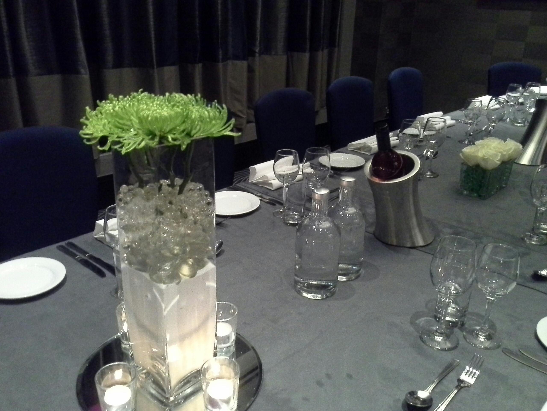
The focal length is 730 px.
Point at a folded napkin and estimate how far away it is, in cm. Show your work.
Location: (268, 173)
Endpoints: (249, 177), (301, 171)
Span in the image = sqrt((301 - 249)^2 + (177 - 171)^2) = 52 px
Real span: about 14.0 cm
Distance from the camera = focal length * real span / span in the image = 730 * 14.0 / 52 = 196.5 cm
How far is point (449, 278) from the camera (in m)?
1.34
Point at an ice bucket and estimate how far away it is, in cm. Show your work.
Location: (399, 206)
Endpoints: (397, 152), (406, 246)
Span in the image = sqrt((406 - 397)^2 + (246 - 152)^2) = 94 px
Real span: about 20.8 cm
Distance from the camera = focal length * real span / span in the image = 730 * 20.8 / 94 = 161.5 cm
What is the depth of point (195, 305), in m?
1.18
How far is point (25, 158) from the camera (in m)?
1.83
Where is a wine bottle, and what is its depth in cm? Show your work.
Location: (385, 157)
Endpoints: (381, 124), (389, 179)
Span in the image = sqrt((389 - 381)^2 + (179 - 124)^2) = 56 px
Real span: about 12.1 cm
Distance from the camera = focal length * real span / span in the image = 730 * 12.1 / 56 = 157.7 cm
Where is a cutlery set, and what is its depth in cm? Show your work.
Location: (87, 259)
Endpoints: (59, 244), (115, 274)
Span in the image = sqrt((115 - 59)^2 + (274 - 244)^2) = 64 px
Real span: about 13.4 cm
Distance from the camera = focal length * real span / span in the image = 730 * 13.4 / 64 = 152.8 cm
